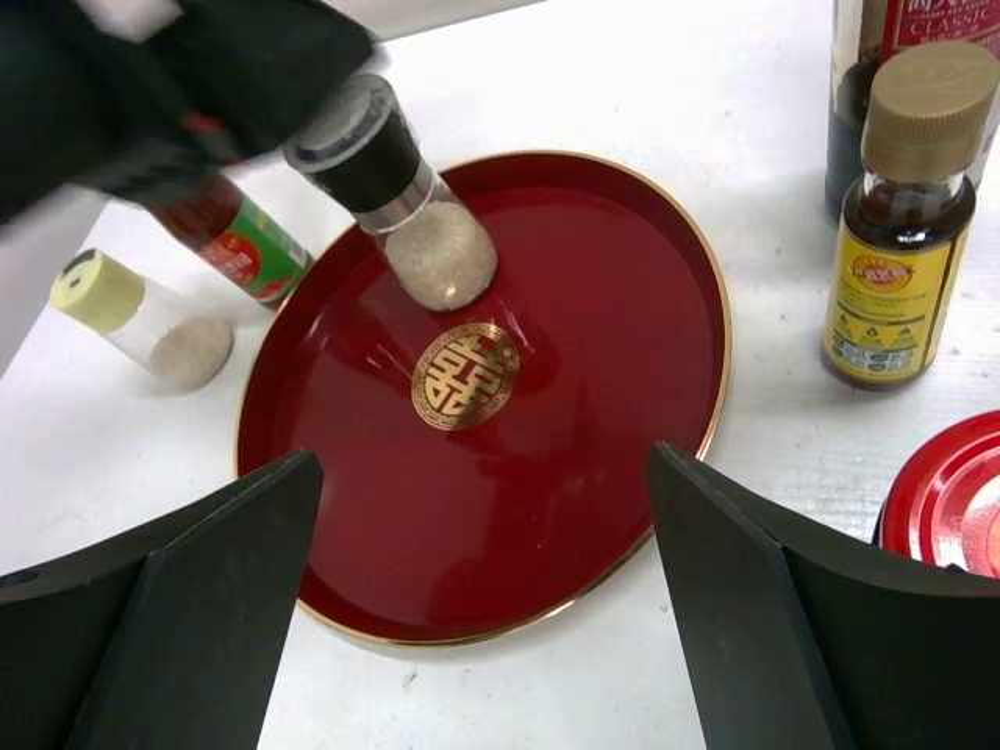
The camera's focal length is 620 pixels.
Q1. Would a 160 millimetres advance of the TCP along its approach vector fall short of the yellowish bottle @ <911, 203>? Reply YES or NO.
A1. NO.

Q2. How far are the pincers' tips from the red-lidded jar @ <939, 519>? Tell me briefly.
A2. 100 millimetres in a straight line.

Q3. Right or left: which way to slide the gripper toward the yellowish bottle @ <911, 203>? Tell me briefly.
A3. My answer: right.

